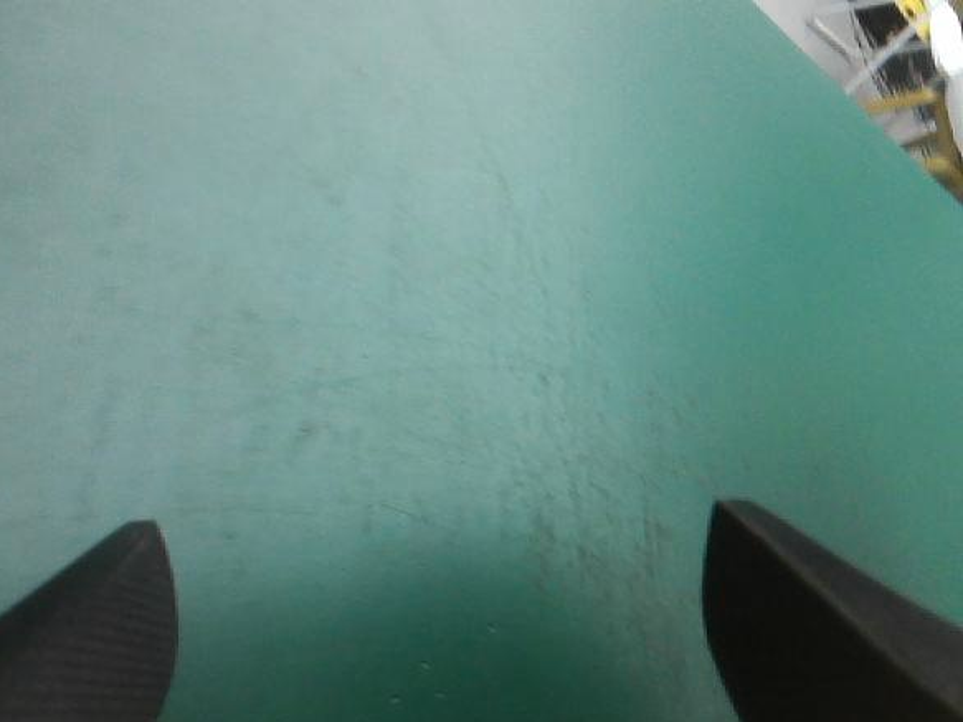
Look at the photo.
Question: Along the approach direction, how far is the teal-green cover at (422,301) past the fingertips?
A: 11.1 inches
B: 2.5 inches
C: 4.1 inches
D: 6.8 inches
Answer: D

